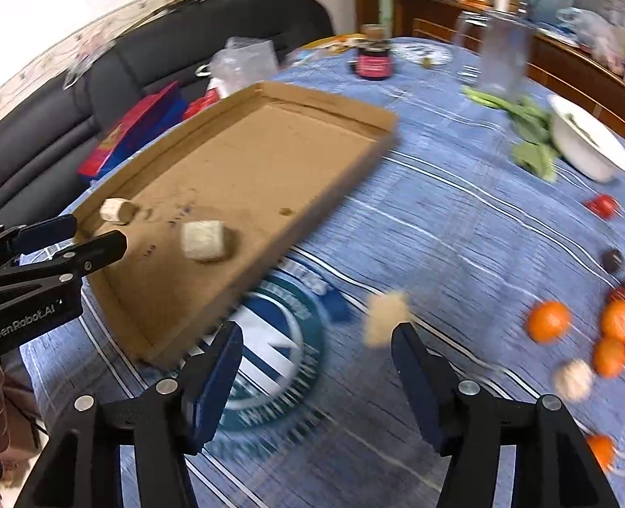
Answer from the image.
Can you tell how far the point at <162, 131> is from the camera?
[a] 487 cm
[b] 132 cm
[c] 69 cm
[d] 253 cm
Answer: c
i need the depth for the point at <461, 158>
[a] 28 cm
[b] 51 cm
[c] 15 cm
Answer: a
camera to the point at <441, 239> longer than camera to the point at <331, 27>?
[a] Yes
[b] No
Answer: b
